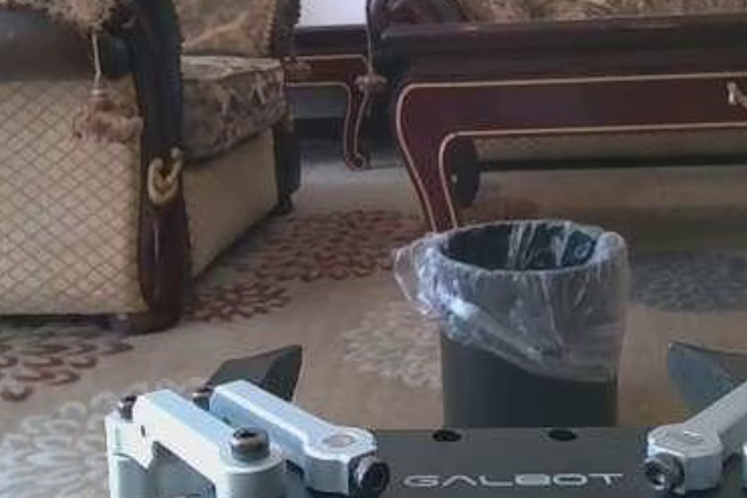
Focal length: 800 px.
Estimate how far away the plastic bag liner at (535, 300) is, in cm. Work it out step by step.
Physical size ≈ 24.3 cm
Edge pixels: (413, 300), (625, 300)
Size in pixels = 625 - 413 = 212 px
Distance = focal length × physical size / size in pixels = 800 × 24.3 / 212 = 91.7 cm
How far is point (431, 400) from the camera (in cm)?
112.5
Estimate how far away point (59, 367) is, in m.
1.282
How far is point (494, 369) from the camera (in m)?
0.877
